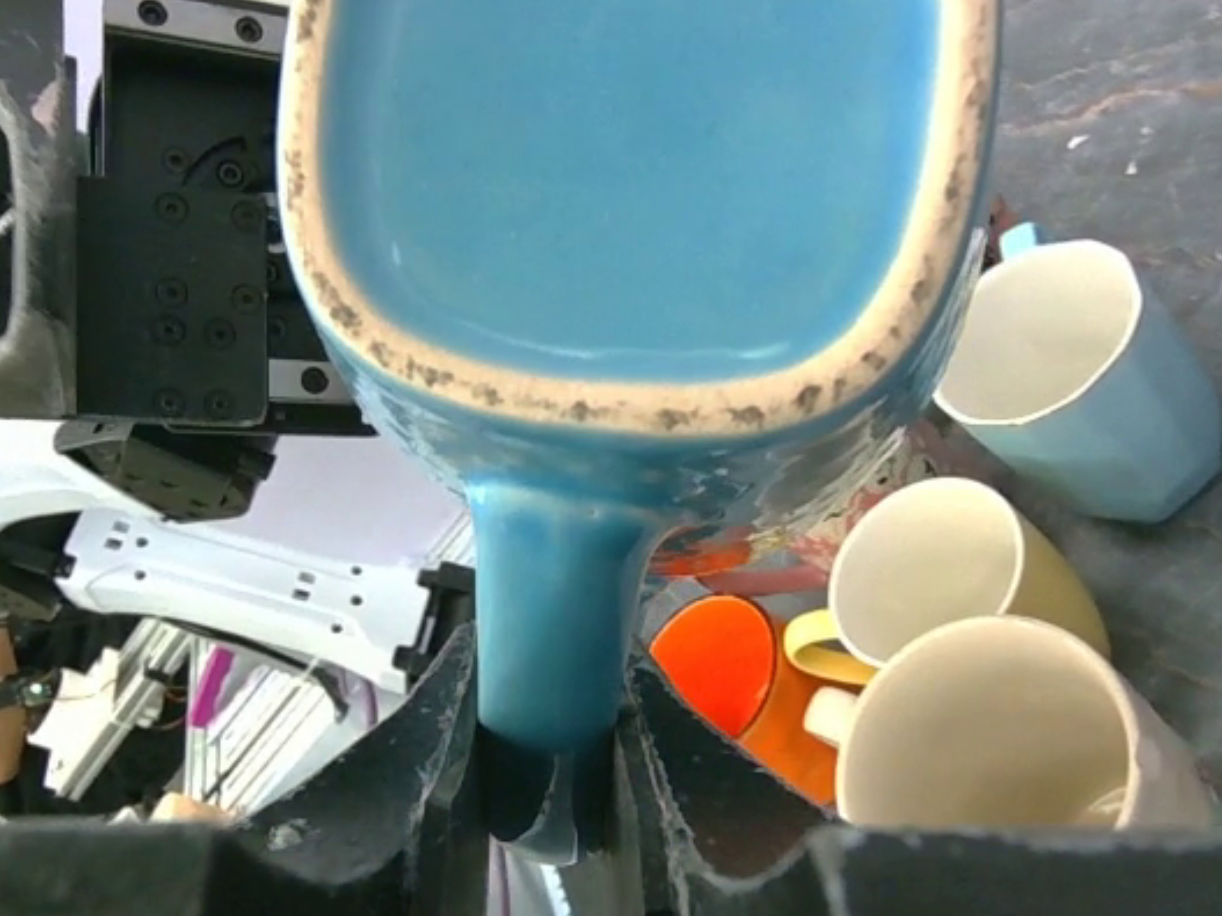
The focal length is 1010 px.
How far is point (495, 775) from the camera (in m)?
0.102
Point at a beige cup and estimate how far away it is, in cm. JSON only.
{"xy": [995, 733], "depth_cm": 33.4}
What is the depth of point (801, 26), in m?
0.072
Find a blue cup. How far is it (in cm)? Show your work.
Pixel: (1079, 393)
Edges: (1031, 478), (1149, 292)
Size in the image = √((1149 - 1031)² + (478 - 292)²) = 220 px
Real size ≈ 7.9 cm
Distance = focal length · real size / size in the image = 1010 · 7.9 / 220 = 36.3 cm
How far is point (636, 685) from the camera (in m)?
0.113
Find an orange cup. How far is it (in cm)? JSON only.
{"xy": [717, 648], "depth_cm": 46.6}
